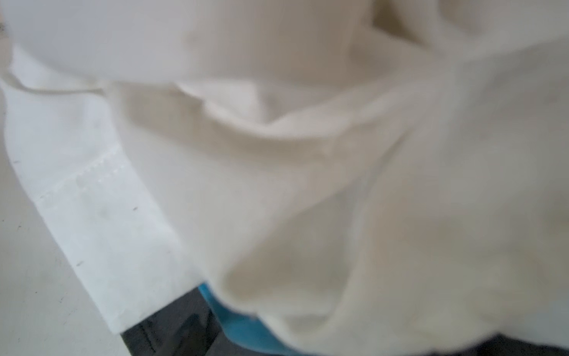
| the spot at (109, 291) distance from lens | 9.4 centimetres |
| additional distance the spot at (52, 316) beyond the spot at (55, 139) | 15.7 centimetres |
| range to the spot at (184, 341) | 7.9 centimetres |
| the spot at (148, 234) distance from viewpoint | 9.3 centimetres |
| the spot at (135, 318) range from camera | 9.3 centimetres |
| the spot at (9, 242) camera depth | 28.2 centimetres |
